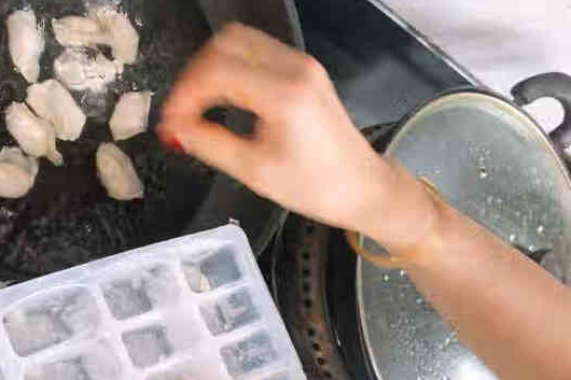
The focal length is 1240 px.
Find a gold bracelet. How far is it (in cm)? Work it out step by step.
Pixel: (390, 257)
Edge pixels: (366, 261), (441, 194)
Apparent size = sqrt((441 - 366)**2 + (261 - 194)**2) = 101 px
Actual size ~ 7.1 cm
Distance from the camera = focal length * actual size / apparent size = 1240 * 7.1 / 101 = 87.2 cm
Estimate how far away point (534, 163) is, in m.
0.994
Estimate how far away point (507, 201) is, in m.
0.983
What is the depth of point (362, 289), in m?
0.903
